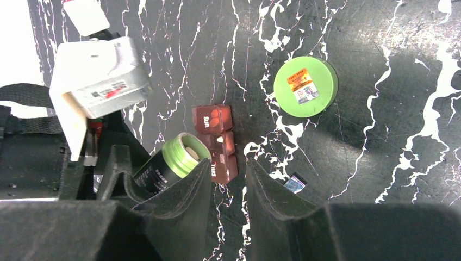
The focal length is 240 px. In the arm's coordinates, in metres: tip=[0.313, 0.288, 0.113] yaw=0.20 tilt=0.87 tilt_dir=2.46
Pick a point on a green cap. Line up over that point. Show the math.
Green cap: at (306, 78)
Spot straight below the gripper: (288, 133)
Offset right in the image ~ 0.021 m
Offset up in the image ~ 0.051 m
Image right, in the arm's axes = (cos(yaw), sin(yaw)) = (cos(0.20), sin(0.20)) = (0.980, 0.199)
Image up, in the arm's axes = (-sin(yaw), cos(yaw)) = (-0.199, 0.980)
Move = offset right * image right + offset up * image up = 0.021 * (0.980, 0.199) + 0.051 * (-0.199, 0.980) = (0.010, 0.054) m
Goal = tip + move = (0.313, 0.288) + (0.010, 0.054) = (0.323, 0.342) m
Distance to move = sqrt(0.010**2 + 0.054**2) = 0.055 m
Lined up already (within 0.02 m)? 0.055 >= 0.02, so no
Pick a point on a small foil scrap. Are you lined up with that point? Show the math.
Small foil scrap: at (295, 184)
Spot straight below the gripper: (288, 133)
Offset right in the image ~ 0.013 m
Offset up in the image ~ -0.048 m
Image right, in the arm's axes = (cos(yaw), sin(yaw)) = (cos(0.20), sin(0.20)) = (0.980, 0.199)
Image up, in the arm's axes = (-sin(yaw), cos(yaw)) = (-0.199, 0.980)
Move = offset right * image right + offset up * image up = 0.013 * (0.980, 0.199) + (-0.048) * (-0.199, 0.980) = (0.022, -0.044) m
Goal = tip + move = (0.313, 0.288) + (0.022, -0.044) = (0.335, 0.244) m
Distance to move = sqrt(0.022**2 + (-0.044)**2) = 0.049 m
Lined up (within 0.02 m)? 0.049 >= 0.02, so no
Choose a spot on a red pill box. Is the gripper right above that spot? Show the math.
Red pill box: at (212, 116)
Spot straight below the gripper: (288, 133)
Offset right in the image ~ -0.074 m
Offset up in the image ~ 0.011 m
Image right, in the arm's axes = (cos(yaw), sin(yaw)) = (cos(0.20), sin(0.20)) = (0.980, 0.199)
Image up, in the arm's axes = (-sin(yaw), cos(yaw)) = (-0.199, 0.980)
Move = offset right * image right + offset up * image up = -0.074 * (0.980, 0.199) + 0.011 * (-0.199, 0.980) = (-0.075, -0.004) m
Goal = tip + move = (0.313, 0.288) + (-0.075, -0.004) = (0.238, 0.284) m
Distance to move = sqrt((-0.075)**2 + (-0.004)**2) = 0.075 m
Lined up (within 0.02 m)? 0.075 >= 0.02, so no
